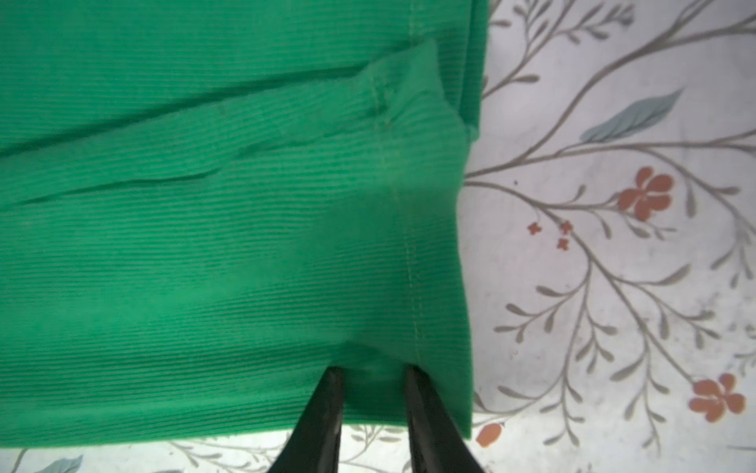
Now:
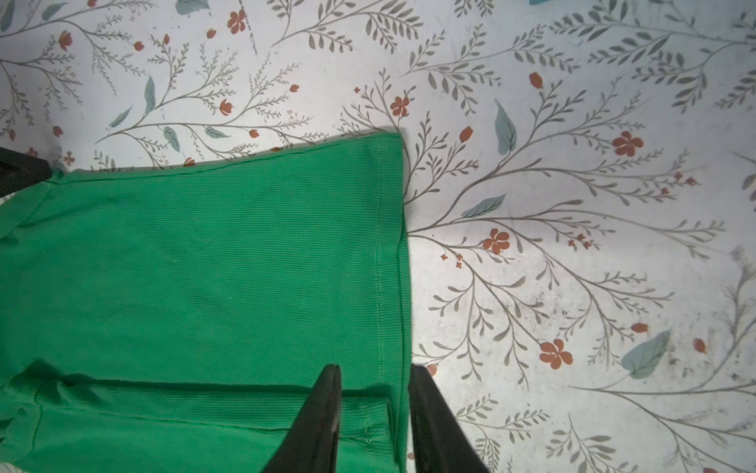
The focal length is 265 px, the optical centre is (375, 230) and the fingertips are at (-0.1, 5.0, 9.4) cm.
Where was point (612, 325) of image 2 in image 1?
out of view
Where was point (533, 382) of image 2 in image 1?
[669, 444]
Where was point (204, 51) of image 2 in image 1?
out of view
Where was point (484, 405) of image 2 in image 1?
out of view
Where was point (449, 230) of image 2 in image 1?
[552, 171]
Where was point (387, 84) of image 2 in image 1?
out of view
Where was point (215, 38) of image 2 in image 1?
out of view
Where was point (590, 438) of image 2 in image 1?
out of view
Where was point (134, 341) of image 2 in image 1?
out of view
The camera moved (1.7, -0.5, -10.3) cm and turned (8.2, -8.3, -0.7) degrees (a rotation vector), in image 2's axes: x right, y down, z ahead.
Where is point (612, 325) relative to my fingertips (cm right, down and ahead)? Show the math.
Match in image 1: out of view, so can't triangulate
Depth ≈ 16.2 cm
Right of the camera ≈ 14.5 cm
Down from the camera ≈ 5.5 cm
From the fingertips = (right, down, depth) - fingertips = (14.5, 5.5, 16.2) - (-0.1, 5.0, 9.4) = (14.6, 0.5, 6.8) cm
Between the fingers? no
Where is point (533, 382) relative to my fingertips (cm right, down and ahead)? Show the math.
Match in image 1: (669, 444)
Lens distortion: small
Without the rotation = (669, 444) rotated by (-8.2, 8.3, 0.7) degrees = (835, 585)
Parallax in x = 835 - 533 = 302 px
Pixels from centre = 835 - 375 = 460 px
Depth = (focal length * move right - pixels from centre * move ahead) / parallax = (265 * 1.7 - 460 * (-10.3)) / 302 = (450.5 - (-4738)) / 302 = 5188.5 / 302 = 17.2 cm
Right of the camera ≈ 10.3 cm
Down from the camera ≈ 9.3 cm
From the fingertips = (right, down, depth) - fingertips = (10.3, 9.3, 17.2) - (-0.1, 5.0, 9.4) = (10.4, 4.3, 7.8) cm
Between the fingers? no
